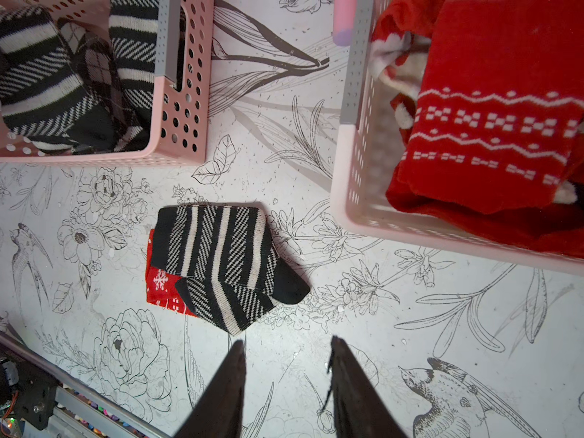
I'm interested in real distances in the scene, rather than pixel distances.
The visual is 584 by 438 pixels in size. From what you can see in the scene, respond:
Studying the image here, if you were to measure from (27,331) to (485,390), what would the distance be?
0.608 meters

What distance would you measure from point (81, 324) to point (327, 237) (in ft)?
1.227

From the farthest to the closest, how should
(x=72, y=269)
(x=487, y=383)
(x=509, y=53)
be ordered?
1. (x=72, y=269)
2. (x=487, y=383)
3. (x=509, y=53)

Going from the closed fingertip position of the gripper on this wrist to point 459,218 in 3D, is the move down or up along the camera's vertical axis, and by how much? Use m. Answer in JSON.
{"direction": "up", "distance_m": 0.049}

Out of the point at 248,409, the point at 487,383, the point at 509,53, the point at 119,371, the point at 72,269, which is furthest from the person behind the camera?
the point at 72,269

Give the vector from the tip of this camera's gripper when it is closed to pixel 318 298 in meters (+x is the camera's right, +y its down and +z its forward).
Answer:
(0.027, 0.025, 0.154)

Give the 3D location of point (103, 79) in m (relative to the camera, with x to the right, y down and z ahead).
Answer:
(-0.213, -0.146, 0.270)

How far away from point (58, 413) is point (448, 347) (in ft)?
1.727

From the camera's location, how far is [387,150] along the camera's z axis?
229mm

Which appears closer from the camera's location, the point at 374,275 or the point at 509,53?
the point at 509,53

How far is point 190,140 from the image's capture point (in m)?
0.260

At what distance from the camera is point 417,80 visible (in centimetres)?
17.3

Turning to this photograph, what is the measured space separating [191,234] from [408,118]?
244mm

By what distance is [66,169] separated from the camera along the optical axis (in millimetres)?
363

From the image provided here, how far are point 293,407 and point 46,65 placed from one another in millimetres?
386

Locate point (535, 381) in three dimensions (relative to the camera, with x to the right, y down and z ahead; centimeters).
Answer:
(19.1, 11.9, 19.9)

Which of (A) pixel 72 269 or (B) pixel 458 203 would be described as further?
(A) pixel 72 269

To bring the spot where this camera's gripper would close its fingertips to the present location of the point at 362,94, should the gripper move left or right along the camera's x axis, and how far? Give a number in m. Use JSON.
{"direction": "right", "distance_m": 0.048}

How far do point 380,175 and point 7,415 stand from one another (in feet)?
2.000

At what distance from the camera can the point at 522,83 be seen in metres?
0.136

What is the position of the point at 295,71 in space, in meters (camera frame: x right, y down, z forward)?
(0.003, -0.147, 0.259)

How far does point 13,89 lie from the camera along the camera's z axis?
0.216m

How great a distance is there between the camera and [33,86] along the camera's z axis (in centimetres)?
21.8

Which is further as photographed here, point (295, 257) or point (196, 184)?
point (196, 184)

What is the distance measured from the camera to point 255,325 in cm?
27.0

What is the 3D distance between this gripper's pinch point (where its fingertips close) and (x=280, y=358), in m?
0.187

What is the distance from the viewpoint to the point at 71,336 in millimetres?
355
